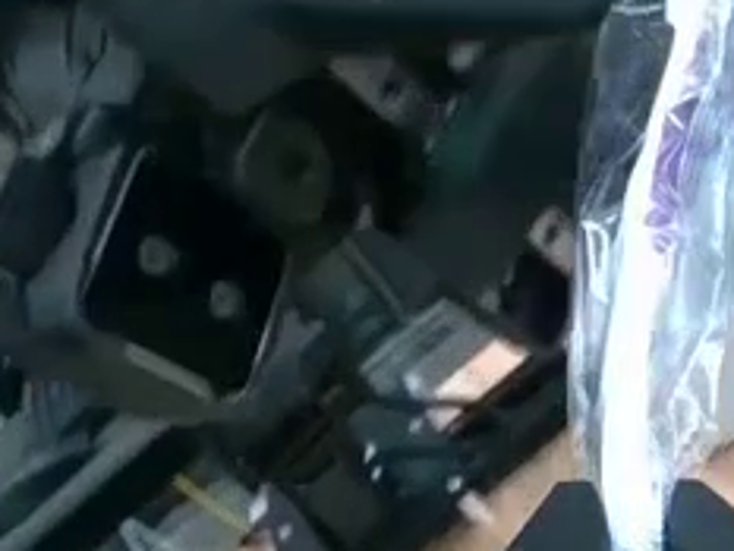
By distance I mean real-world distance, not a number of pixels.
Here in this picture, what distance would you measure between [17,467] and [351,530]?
1.875ft

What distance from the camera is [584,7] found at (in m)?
0.154

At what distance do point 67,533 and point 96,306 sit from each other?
78.7 centimetres

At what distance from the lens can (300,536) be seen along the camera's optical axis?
2.013 ft

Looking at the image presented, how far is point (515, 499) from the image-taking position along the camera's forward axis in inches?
21.48

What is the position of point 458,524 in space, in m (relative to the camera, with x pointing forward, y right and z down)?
(0.561, 0.052, 0.139)

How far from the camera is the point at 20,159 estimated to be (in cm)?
21.6

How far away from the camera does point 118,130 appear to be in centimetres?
21.6

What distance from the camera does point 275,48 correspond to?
0.187 m

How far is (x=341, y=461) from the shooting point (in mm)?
575

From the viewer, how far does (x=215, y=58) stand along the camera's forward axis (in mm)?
188

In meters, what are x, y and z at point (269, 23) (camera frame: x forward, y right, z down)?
(0.183, -0.016, -0.043)

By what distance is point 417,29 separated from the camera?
17.0 centimetres

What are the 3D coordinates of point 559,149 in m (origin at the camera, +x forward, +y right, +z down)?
(0.210, 0.040, -0.026)

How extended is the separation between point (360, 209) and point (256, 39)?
55 mm

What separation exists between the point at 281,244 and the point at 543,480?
1.163 feet
